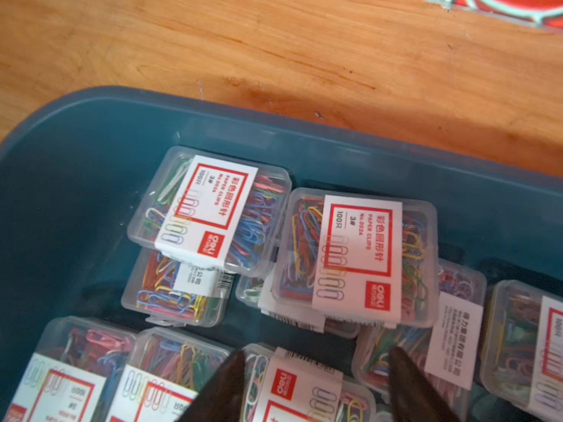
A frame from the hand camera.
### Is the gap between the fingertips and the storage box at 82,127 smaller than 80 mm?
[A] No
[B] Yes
A

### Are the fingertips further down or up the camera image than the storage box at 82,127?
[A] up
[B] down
B

